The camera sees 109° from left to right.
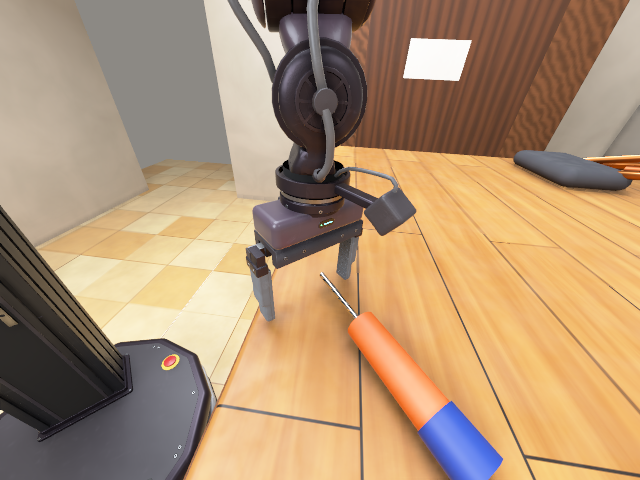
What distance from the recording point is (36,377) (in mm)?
475

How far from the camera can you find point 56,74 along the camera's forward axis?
1539 millimetres

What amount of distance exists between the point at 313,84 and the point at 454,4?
138.4cm

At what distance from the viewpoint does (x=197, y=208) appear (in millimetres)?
2077

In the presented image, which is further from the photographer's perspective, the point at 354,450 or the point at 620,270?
the point at 620,270

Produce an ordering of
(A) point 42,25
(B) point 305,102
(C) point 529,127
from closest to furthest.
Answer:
(B) point 305,102 → (C) point 529,127 → (A) point 42,25

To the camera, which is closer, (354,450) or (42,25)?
(354,450)

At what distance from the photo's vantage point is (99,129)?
1840 millimetres

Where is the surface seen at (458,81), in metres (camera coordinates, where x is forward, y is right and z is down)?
(1.136, 0.687, -0.787)

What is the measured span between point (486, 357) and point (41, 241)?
2451mm

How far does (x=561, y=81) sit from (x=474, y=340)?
1540 mm

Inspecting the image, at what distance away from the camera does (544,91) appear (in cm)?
111.6

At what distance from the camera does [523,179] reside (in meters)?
0.79

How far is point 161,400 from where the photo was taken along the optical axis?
0.61 meters

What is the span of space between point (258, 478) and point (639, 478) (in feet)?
0.95

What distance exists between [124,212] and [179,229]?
24.76 inches

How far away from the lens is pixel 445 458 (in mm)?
162

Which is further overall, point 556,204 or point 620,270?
point 556,204

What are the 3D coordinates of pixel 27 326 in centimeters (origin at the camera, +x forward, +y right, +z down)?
(42.5, -54.3, 16.1)

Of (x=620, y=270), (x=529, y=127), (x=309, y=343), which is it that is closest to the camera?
(x=309, y=343)

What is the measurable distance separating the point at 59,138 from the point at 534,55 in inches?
112.29

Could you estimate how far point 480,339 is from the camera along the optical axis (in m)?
0.27

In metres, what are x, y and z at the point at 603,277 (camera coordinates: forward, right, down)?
(0.373, 0.462, 0.061)
